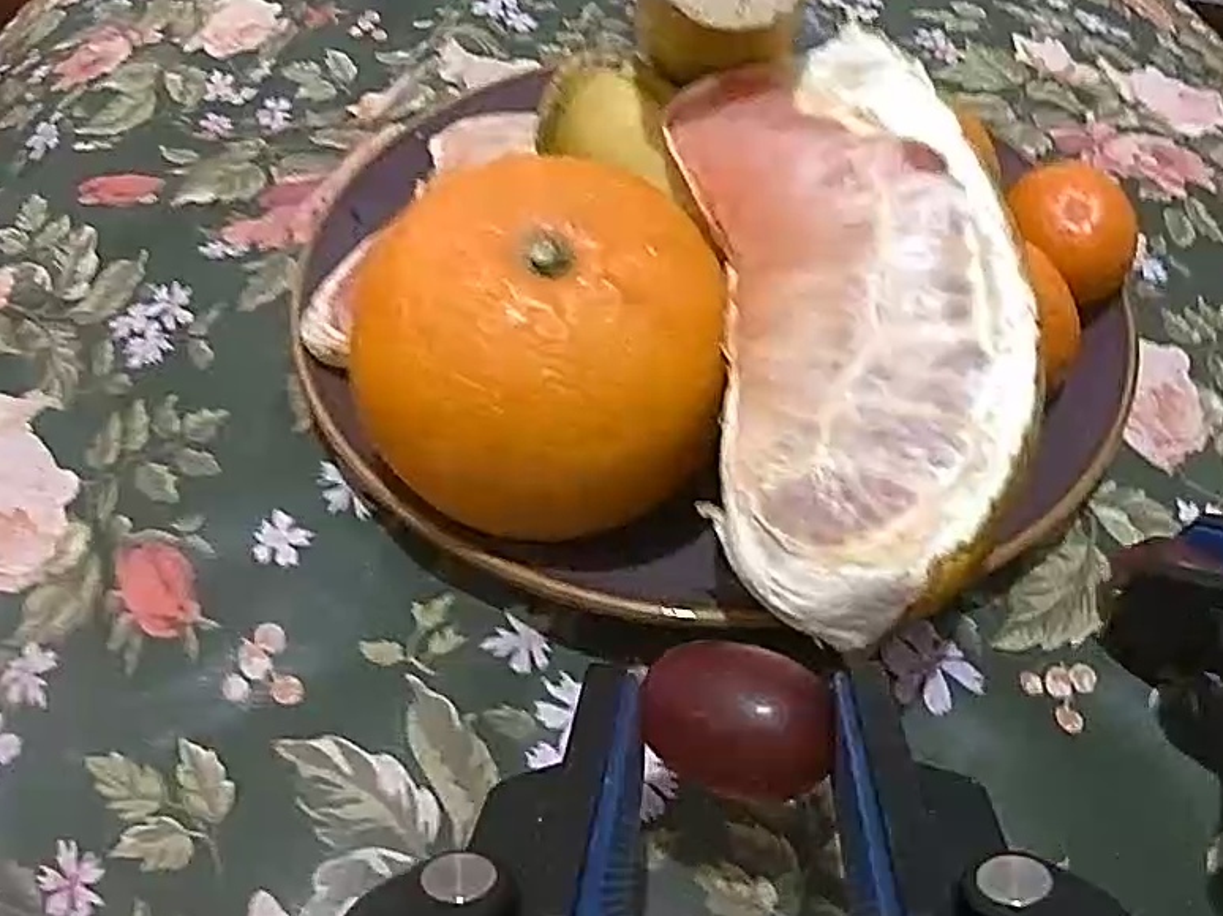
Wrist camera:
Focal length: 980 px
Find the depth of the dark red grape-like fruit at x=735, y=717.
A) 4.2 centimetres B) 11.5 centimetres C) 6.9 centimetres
B) 11.5 centimetres
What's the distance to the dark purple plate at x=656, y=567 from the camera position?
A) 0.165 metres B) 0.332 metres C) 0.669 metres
A) 0.165 metres
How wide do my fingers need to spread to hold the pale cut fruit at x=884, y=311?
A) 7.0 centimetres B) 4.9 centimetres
B) 4.9 centimetres
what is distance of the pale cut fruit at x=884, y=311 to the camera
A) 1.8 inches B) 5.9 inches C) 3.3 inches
B) 5.9 inches
